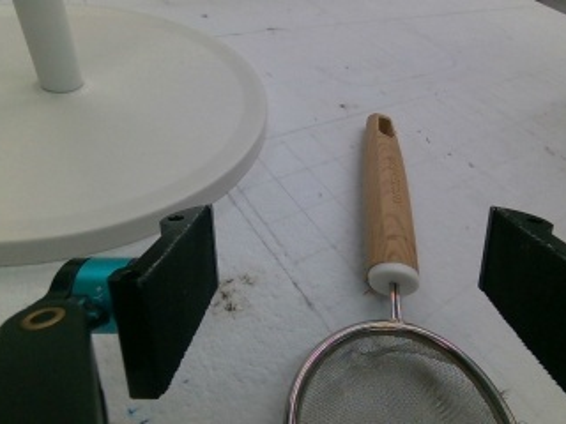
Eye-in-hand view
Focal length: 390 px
The depth of the handle at pixel (393, 198) is 16.8 cm.
The scene depth at the point at (503, 331) is 14.9 cm.
Measured in 3D, the distance from the handle at pixel (393, 198) to the point at (55, 126) is 15.8 cm.
From the look of it, the point at (55, 126) is 18.5 cm from the camera.
The distance between the camera and the point at (298, 283) comes out to 15.5 cm.
